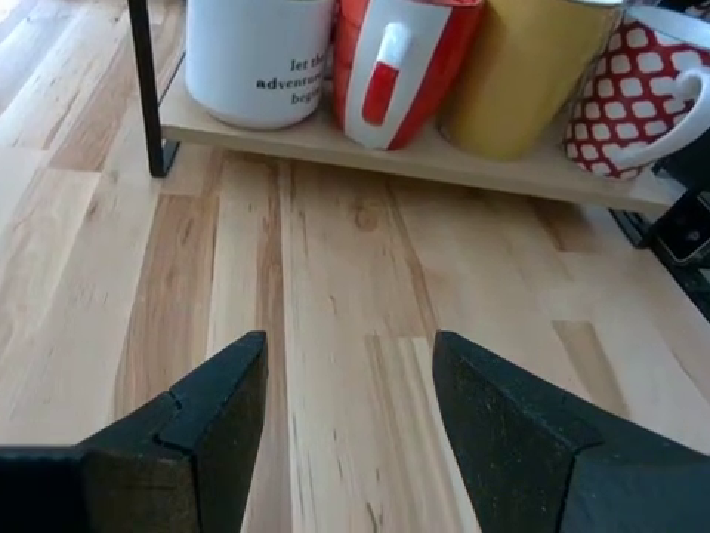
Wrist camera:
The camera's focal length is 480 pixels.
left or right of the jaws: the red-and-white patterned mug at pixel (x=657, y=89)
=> Right, judging by the image.
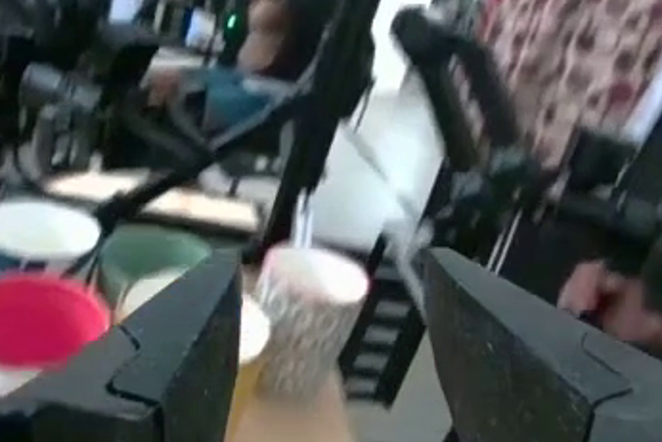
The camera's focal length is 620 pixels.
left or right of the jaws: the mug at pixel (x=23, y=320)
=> Left, judging by the image.
